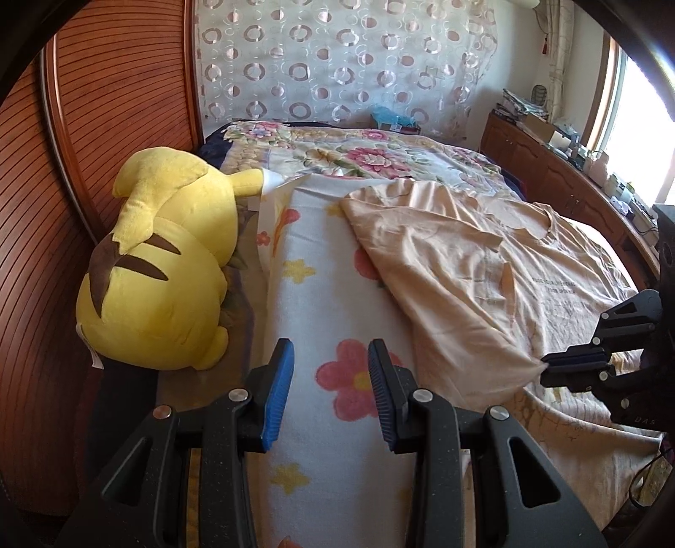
Q1. Between the flowered blanket at [320, 269] and the yellow plush toy at [165, 257], what's closest to the camera?
A1. The flowered blanket is nearer the lens.

Q2. Which sits closer to the camera, the spot at pixel [360, 123] or the spot at pixel [128, 182], in this frame?
A2. The spot at pixel [128, 182] is the nearer one.

Q3. depth of the spot at pixel [527, 222] relative to the spot at pixel [384, 286], how much more
Use m.
A3. 0.090 meters.

Q4. What's the z-distance of the spot at pixel [511, 229] from the camera? Use m.
A4. Maybe 0.265 meters.

